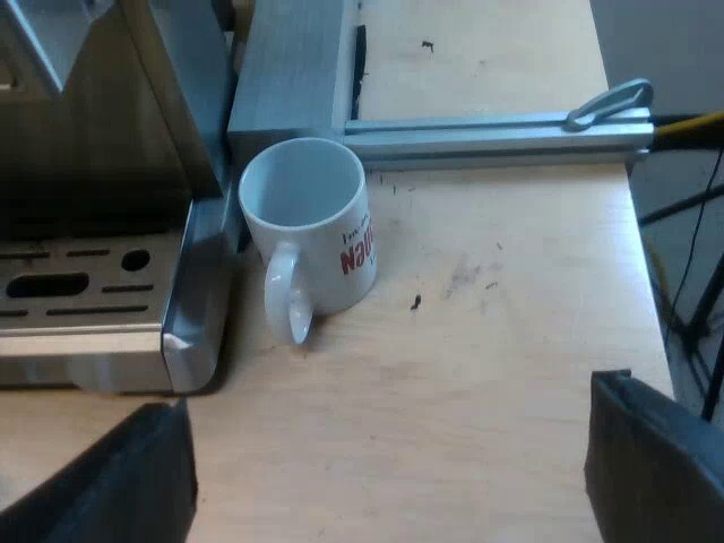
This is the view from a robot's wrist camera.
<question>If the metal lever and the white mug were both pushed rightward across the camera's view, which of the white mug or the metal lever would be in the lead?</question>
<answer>the metal lever</answer>
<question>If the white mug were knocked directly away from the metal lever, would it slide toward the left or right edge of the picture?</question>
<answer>left</answer>
